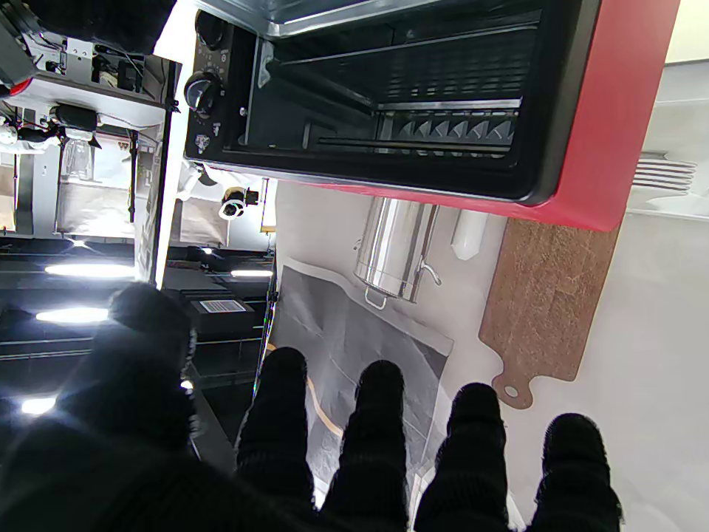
Farther one, the spot at pixel 586,38 or the spot at pixel 424,423?
=> the spot at pixel 424,423
How far does the camera sit from the spot at pixel 535,55? Use cm. Round it.
=> 16 cm
I want to know how far the spot at pixel 316,49 is from the camera. Use cm. Round it.
=> 34 cm
What's the distance to the spot at pixel 528,384 from the camera position? Use cm. Round it.
=> 52 cm
depth of the spot at pixel 286,154
Use cm. Round it.
=> 28 cm
Any idea how far the spot at pixel 286,154 is from the spot at pixel 291,118? Use cm. Round it.
=> 9 cm
What's the distance from my viewpoint to the spot at pixel 291,118? Use cm. Round it.
=> 36 cm
